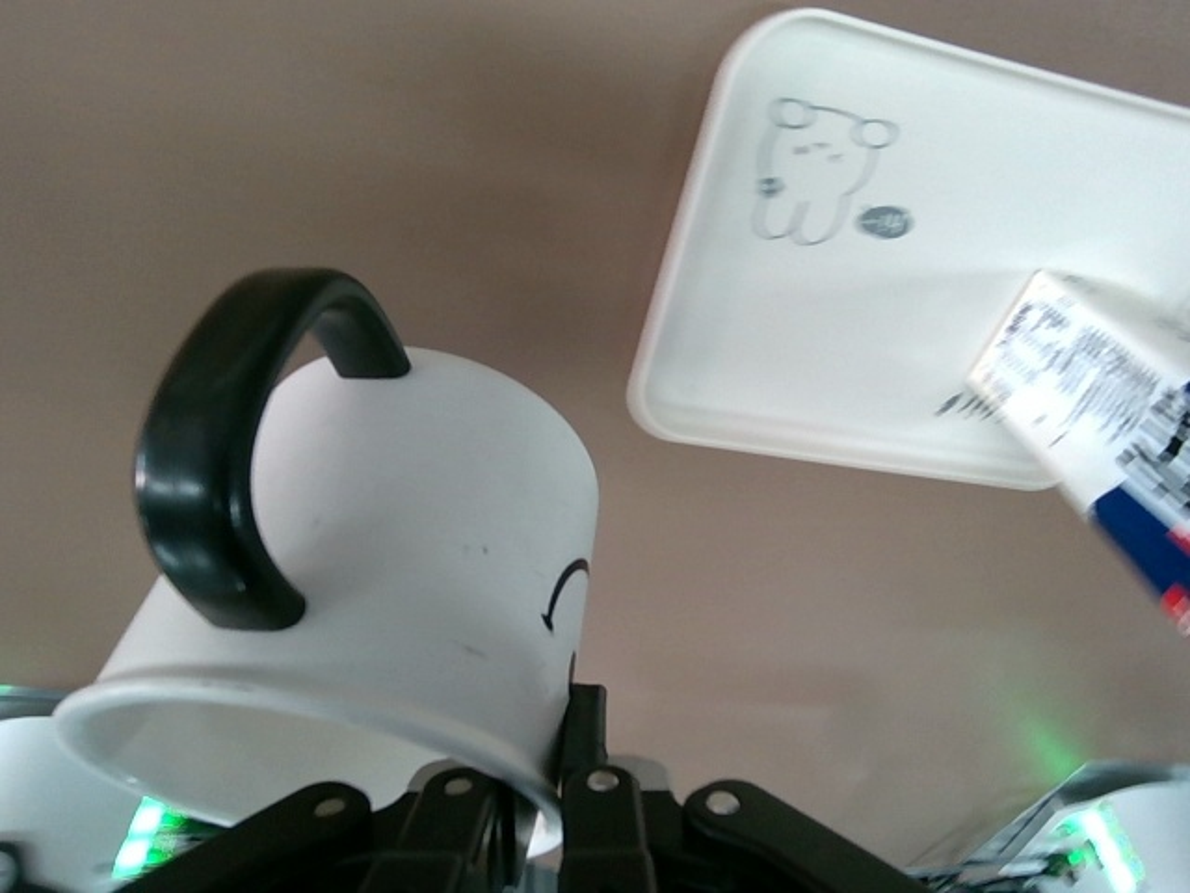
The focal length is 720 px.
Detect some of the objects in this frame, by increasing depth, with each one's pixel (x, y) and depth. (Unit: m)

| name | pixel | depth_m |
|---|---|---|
| white and blue box | [1092, 378] | 0.338 |
| white plastic tray | [863, 205] | 0.347 |

